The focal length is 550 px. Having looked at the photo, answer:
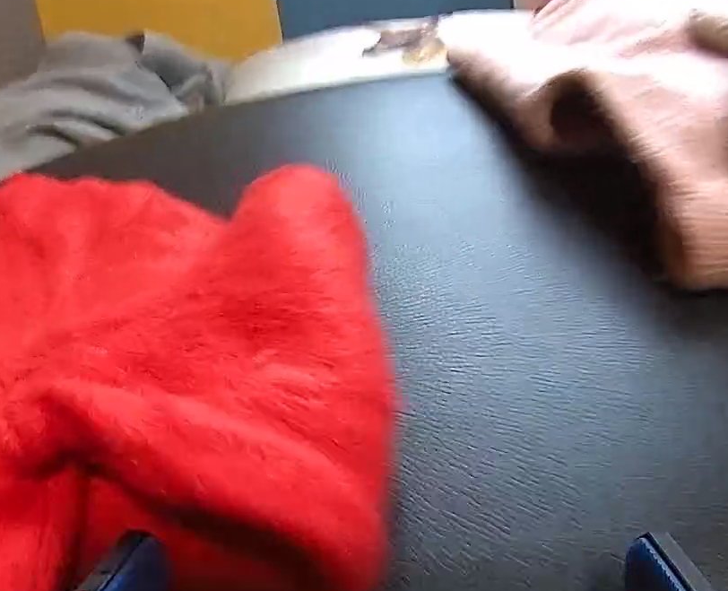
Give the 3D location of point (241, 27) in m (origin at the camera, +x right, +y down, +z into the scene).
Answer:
(-0.186, -0.408, 0.751)

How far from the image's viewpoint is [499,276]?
7.50 inches

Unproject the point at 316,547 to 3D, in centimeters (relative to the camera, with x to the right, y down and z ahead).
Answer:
(-0.9, 4.4, 9.1)

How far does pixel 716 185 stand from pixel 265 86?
20.30 inches

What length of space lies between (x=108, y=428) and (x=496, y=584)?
0.092m

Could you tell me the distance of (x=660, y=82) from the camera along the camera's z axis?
198mm

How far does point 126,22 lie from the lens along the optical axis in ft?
2.327

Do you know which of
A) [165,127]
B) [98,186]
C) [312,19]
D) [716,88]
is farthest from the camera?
[312,19]

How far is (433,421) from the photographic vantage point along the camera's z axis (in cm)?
15.0

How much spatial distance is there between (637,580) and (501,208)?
158mm

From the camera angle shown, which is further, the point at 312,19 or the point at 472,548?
the point at 312,19

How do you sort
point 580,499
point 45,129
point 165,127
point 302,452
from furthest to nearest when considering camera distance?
1. point 45,129
2. point 165,127
3. point 580,499
4. point 302,452

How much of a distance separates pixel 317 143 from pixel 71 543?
230 mm

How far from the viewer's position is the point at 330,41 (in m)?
0.621

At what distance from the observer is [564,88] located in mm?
214

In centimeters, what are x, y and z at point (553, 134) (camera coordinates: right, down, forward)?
(8.2, -7.3, 22.8)

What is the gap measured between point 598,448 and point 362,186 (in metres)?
0.156

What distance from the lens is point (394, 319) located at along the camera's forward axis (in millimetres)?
181

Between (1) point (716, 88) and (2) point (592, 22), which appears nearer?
(1) point (716, 88)

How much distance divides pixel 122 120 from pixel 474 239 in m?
0.590

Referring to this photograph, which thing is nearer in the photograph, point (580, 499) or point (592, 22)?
point (580, 499)

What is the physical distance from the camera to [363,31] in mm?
630

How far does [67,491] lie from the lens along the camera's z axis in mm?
104
